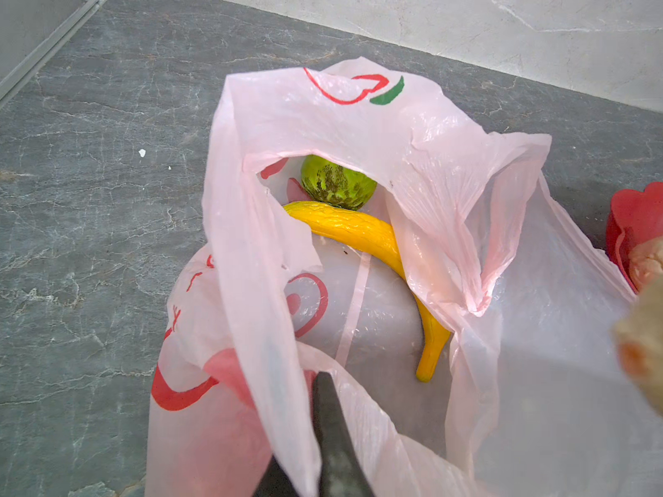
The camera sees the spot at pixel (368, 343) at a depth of 0.245 m.
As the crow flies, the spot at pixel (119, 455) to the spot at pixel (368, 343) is 0.188 m.
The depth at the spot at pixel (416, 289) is 0.228 m.
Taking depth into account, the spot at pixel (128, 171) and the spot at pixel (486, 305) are 0.340 m apart.
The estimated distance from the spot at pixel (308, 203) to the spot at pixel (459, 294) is 0.150 m.
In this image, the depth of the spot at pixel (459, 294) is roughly 0.211 m.
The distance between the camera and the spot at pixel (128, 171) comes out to 0.263 m.
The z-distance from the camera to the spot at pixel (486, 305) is 0.216 m.
